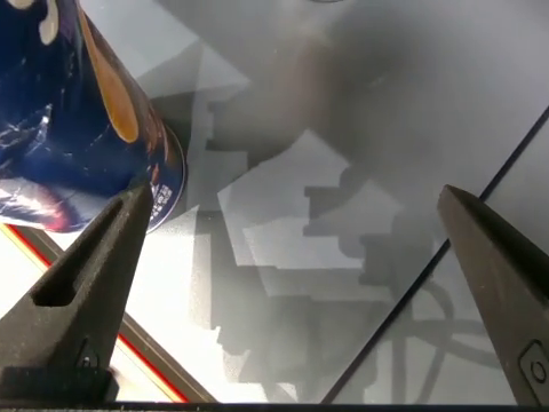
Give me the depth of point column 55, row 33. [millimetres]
72
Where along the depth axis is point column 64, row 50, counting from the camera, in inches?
3.0
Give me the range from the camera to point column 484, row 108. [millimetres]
216
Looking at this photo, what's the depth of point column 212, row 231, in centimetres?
18.7
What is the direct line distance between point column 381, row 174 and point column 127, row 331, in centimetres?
14.9
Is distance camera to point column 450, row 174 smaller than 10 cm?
no
